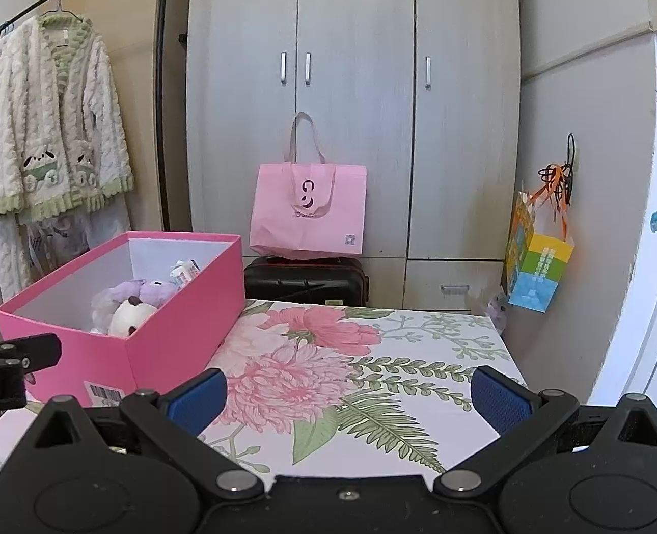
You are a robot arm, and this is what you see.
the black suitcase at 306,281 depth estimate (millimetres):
1014
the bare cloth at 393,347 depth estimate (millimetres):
460
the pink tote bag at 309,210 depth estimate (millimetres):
1048
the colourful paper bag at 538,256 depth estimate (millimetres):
751
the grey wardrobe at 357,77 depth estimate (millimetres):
1025
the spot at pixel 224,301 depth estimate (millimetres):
471
